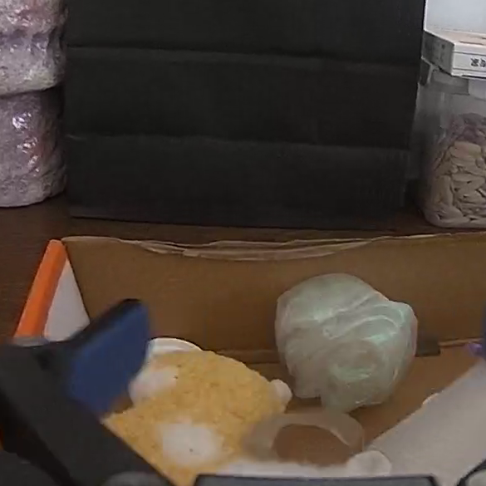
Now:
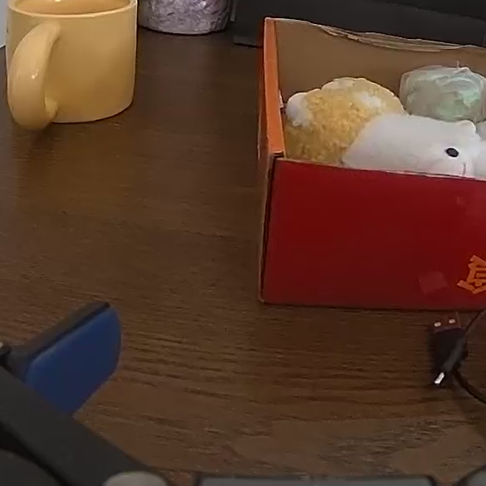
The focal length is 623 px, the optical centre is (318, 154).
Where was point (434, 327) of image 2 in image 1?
out of view
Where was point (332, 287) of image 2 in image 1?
out of view
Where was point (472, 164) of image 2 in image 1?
out of view
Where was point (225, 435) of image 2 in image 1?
out of view
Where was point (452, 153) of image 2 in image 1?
out of view
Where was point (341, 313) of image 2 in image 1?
out of view
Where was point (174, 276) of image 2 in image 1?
out of view
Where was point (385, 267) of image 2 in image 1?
out of view
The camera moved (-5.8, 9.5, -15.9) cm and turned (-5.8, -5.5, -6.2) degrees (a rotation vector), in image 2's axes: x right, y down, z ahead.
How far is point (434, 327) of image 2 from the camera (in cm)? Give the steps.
Same point in image 1: out of view, so can't triangulate
Depth ≈ 25.4 cm
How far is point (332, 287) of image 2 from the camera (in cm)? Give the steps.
Same point in image 1: out of view, so can't triangulate
Depth ≈ 25.8 cm
